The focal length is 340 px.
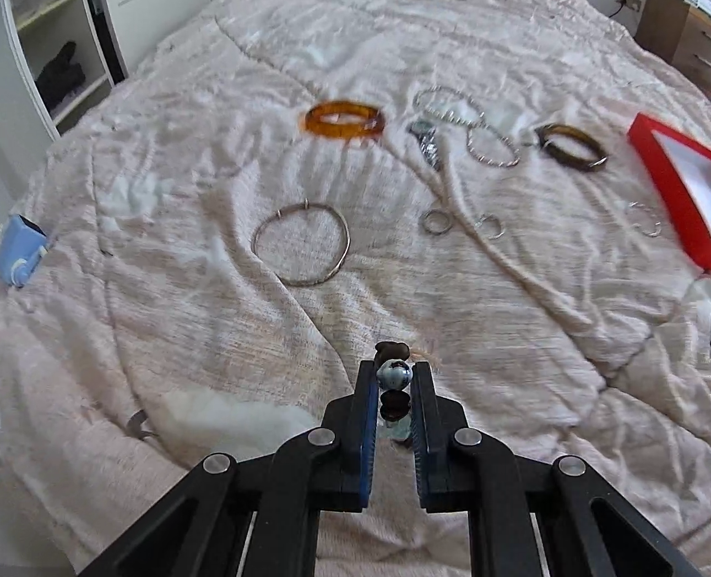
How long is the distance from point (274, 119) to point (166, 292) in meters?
0.188

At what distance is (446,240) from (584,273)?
10.3 centimetres

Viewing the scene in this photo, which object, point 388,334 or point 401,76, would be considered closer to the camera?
point 388,334

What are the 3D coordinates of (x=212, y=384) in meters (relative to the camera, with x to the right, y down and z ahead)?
(-0.087, 0.057, 0.186)

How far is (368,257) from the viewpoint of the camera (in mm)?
229

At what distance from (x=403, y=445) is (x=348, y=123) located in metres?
0.268

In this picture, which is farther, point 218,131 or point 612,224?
point 218,131

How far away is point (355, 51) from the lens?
1.306 feet

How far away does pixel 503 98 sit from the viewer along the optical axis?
1.030ft

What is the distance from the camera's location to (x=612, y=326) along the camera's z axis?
0.577ft

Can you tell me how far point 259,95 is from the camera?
346mm

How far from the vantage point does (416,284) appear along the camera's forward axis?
0.216m

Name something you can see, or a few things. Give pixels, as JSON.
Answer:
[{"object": "brown bead bracelet", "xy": [393, 375]}]

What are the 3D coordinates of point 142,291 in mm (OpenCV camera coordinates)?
(-163, 3, 222)

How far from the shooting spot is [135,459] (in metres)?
0.145

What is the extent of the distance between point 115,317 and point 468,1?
1.040 m

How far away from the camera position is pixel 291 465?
0.064m
